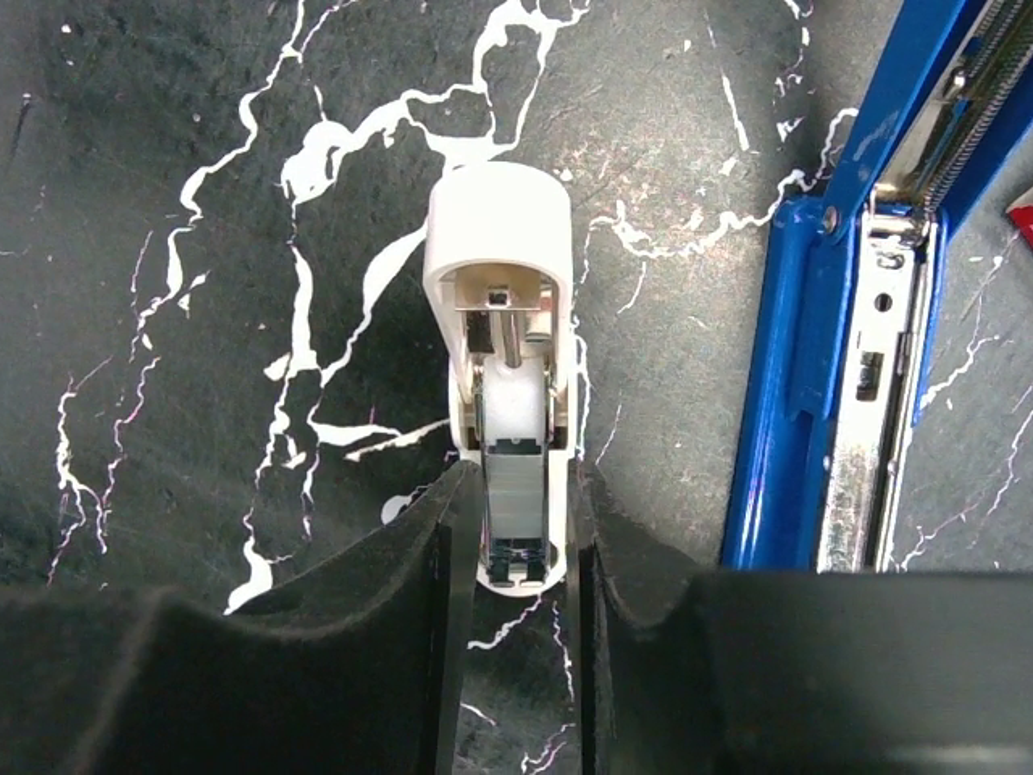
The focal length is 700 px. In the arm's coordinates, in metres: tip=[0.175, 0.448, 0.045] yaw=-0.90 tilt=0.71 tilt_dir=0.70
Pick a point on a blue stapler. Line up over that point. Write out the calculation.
Blue stapler: at (980, 55)
Where the gripper would land: (521, 469)
Error right in the image ~ 0.080 m
Error up in the image ~ 0.078 m
Image right, in the arm's axes = (cos(yaw), sin(yaw)) = (cos(-0.90), sin(-0.90)) = (0.622, -0.783)
Image up, in the arm's axes = (-sin(yaw), cos(yaw)) = (0.783, 0.622)
Move = error right * image right + error up * image up = 0.080 * (0.622, -0.783) + 0.078 * (0.783, 0.622) = (0.111, -0.014) m
Target = tip + move = (0.175, 0.448) + (0.111, -0.014) = (0.286, 0.434) m
Distance to move = sqrt(0.111**2 + (-0.014)**2) = 0.112 m
Lined up to begin with (within 0.02 m)? 0.112 >= 0.02, so no
